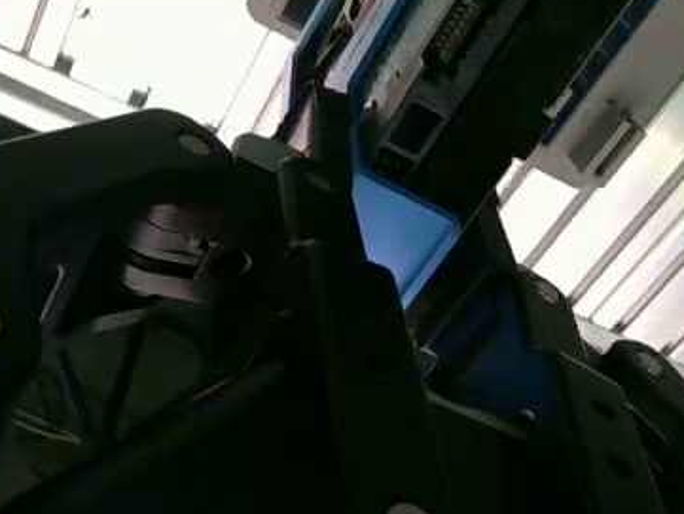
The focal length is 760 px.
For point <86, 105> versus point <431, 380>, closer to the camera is point <431, 380>.
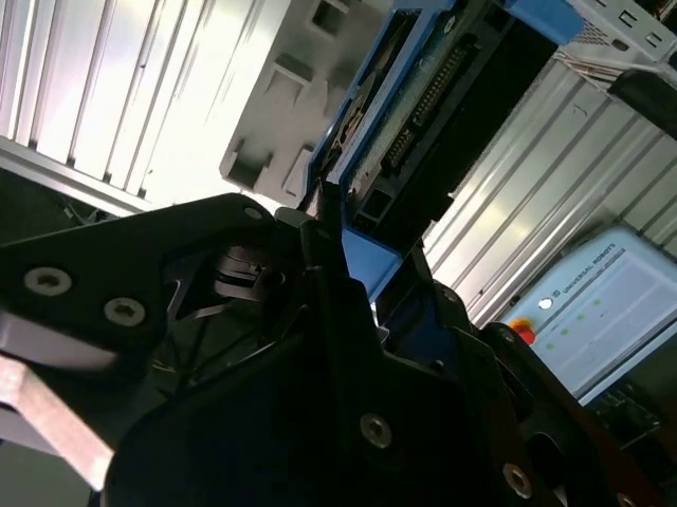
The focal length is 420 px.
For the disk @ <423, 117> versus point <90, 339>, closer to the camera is point <90, 339>.
